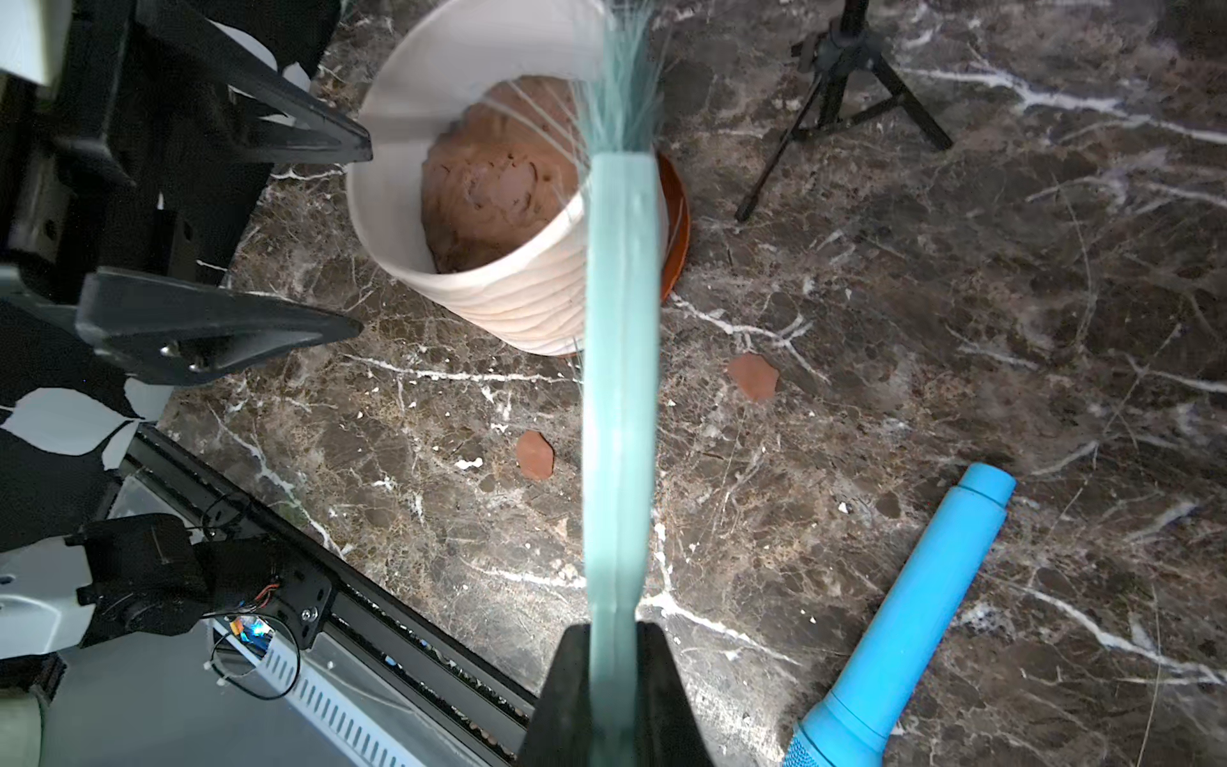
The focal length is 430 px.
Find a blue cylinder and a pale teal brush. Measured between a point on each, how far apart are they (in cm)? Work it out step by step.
Blue cylinder: pixel (845, 728), depth ≈ 26.3 cm
Pale teal brush: pixel (624, 321), depth ≈ 6.4 cm
Offset across the image ≈ 24.7 cm
Depth offset = 26.3 - 6.4 = 19.9 cm
Total distance = √(offset across the image² + depth offset²) = √(24.7² + 19.9²) = 31.7 cm
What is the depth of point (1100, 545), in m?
0.274
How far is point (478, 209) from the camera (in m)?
0.331
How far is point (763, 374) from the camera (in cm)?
35.3
